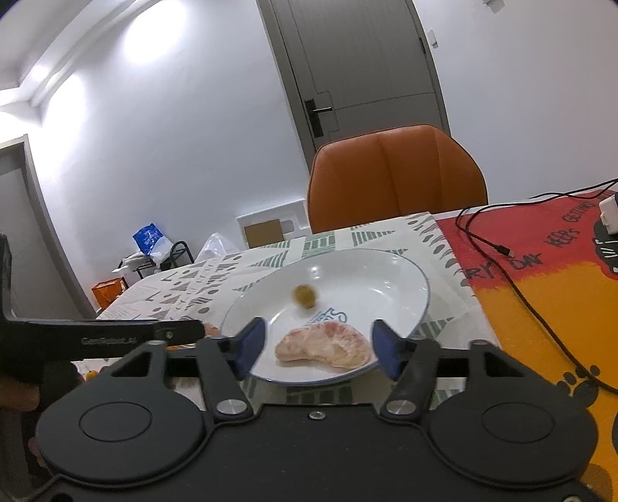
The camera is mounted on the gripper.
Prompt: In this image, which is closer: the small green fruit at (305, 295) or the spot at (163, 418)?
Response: spot at (163, 418)

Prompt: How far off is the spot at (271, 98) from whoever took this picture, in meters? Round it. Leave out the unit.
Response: 1.51

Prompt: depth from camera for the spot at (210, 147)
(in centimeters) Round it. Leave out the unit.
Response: 166

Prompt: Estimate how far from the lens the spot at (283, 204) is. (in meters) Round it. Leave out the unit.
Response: 1.75

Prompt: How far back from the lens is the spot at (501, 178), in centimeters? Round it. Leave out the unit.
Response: 105

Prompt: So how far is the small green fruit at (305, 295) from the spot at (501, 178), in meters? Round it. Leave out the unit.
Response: 1.16

